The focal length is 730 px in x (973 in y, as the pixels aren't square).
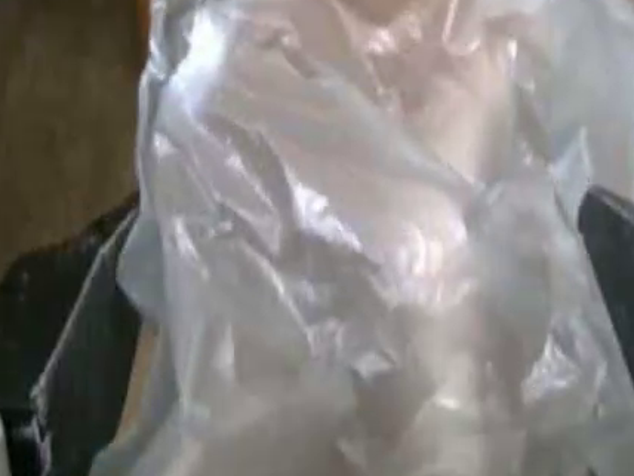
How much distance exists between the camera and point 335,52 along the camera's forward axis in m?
0.125

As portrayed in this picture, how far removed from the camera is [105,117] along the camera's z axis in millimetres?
477

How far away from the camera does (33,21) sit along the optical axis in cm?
50.1

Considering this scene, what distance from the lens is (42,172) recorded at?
0.456 metres
